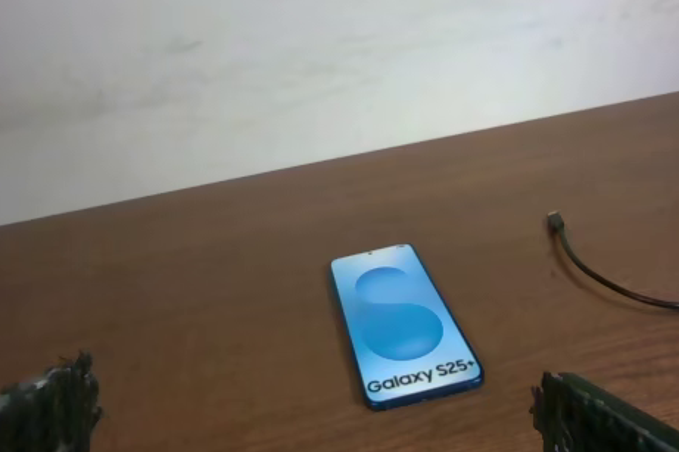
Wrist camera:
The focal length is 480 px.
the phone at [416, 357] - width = 3in
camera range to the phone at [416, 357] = 12in
